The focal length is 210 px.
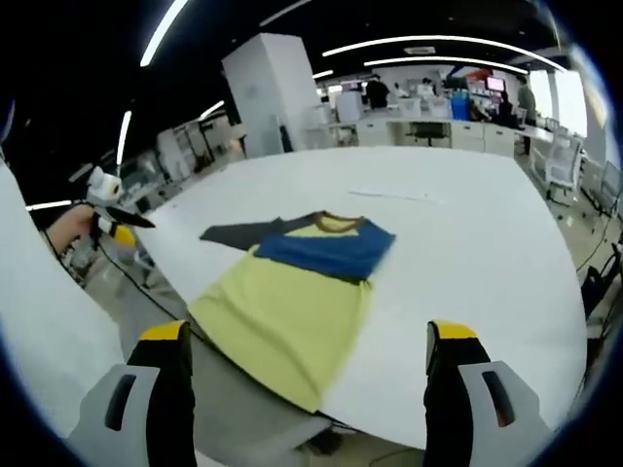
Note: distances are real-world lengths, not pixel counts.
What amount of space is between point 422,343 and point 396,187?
0.522 meters

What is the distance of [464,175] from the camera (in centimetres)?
58.7

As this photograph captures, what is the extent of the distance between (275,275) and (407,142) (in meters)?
3.300

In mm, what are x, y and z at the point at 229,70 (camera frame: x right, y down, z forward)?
(-1365, -2842, 2558)

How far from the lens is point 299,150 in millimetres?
2935

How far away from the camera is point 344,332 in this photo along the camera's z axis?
295 mm

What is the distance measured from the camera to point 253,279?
1.477 feet

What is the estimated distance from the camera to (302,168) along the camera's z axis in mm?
1048

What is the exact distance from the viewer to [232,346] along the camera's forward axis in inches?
12.47

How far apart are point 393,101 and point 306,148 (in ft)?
13.002

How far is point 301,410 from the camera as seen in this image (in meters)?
0.207

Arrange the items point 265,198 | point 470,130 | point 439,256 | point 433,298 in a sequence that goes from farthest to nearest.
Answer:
point 470,130 → point 265,198 → point 439,256 → point 433,298

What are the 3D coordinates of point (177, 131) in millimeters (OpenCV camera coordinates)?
(-3916, -3078, 4761)

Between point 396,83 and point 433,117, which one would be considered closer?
point 433,117

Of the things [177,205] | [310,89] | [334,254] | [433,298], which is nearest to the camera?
[433,298]

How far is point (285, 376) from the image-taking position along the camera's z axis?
0.835 ft

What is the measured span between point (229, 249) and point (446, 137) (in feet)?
10.719

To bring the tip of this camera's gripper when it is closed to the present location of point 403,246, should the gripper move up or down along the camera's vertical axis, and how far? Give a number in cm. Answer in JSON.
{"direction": "up", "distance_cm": 2.8}

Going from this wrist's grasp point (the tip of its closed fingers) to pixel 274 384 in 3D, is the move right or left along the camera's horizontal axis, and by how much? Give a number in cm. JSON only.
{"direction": "left", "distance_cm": 6.1}

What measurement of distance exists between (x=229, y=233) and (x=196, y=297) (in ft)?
0.904

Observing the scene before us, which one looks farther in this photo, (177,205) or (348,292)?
(177,205)

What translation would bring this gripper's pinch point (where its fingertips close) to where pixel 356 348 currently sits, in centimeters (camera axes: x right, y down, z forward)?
(6.2, 11.6, 14.1)

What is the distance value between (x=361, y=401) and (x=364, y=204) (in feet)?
1.680

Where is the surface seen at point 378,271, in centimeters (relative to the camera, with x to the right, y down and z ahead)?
(13.6, 7.3, 38.0)

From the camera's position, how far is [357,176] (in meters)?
0.782

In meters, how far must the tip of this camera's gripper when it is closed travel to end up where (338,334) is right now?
0.199

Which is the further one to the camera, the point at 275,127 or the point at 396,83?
the point at 396,83
